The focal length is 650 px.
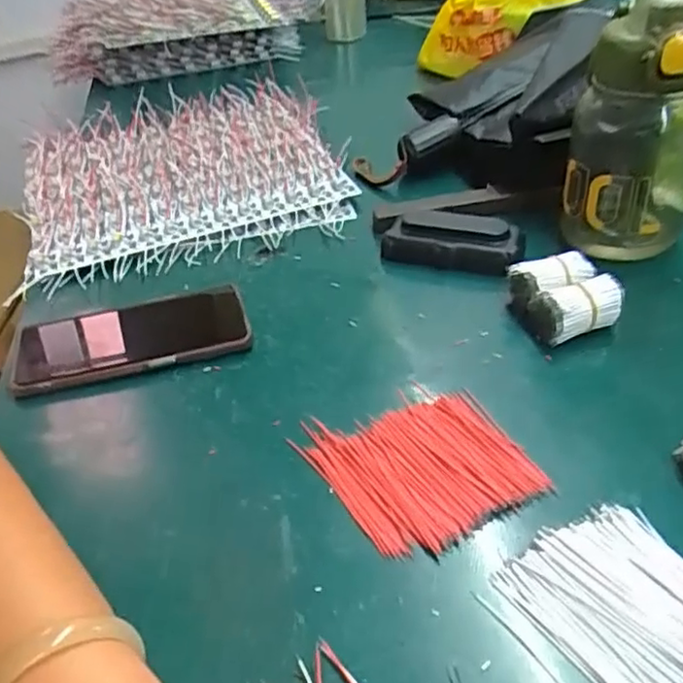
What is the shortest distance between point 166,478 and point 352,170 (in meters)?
0.380

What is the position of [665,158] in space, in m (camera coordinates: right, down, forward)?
(0.242, -0.135, 0.509)

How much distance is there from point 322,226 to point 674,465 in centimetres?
33.4

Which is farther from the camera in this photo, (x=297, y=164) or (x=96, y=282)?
(x=297, y=164)

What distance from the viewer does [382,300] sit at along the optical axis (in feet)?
1.602

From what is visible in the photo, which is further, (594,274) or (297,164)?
(297,164)

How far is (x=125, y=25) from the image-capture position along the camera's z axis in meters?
0.878

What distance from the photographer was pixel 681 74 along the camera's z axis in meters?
0.406

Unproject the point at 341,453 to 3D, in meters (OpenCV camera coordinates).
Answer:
(0.000, 0.064, 0.366)

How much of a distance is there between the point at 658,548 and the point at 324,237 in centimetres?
35.2

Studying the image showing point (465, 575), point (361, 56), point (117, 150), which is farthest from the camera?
point (361, 56)

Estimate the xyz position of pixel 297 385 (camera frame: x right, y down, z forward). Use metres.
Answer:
(-0.028, 0.029, 0.413)

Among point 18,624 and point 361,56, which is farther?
point 361,56

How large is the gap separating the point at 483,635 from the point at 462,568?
35mm

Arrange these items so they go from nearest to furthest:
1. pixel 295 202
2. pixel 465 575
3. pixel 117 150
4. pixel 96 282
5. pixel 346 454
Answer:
pixel 465 575
pixel 346 454
pixel 96 282
pixel 295 202
pixel 117 150

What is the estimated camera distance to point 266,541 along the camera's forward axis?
0.327m

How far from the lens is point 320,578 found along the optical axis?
1.009 ft

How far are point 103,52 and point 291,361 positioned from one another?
0.668 meters

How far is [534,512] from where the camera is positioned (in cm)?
33.3

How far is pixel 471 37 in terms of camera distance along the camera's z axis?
0.749 m

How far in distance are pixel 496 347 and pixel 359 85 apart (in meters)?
0.603

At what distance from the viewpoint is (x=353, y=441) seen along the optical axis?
0.372 m

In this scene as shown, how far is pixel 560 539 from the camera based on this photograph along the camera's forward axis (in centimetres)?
30.5
